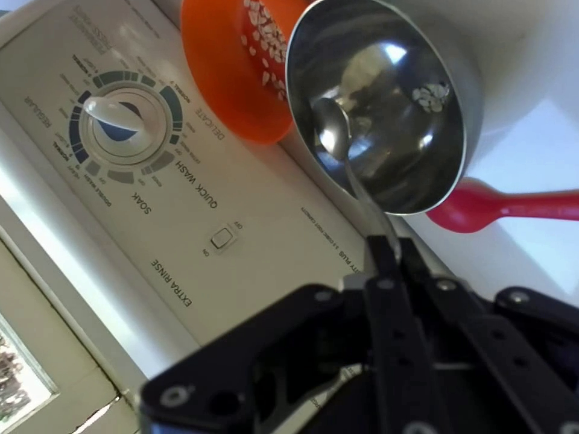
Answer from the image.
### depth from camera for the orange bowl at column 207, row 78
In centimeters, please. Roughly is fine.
35 cm

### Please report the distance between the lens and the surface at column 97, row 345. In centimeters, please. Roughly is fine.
50 cm

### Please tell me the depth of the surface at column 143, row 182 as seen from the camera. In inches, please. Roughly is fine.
14 in

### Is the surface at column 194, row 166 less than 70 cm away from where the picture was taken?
yes

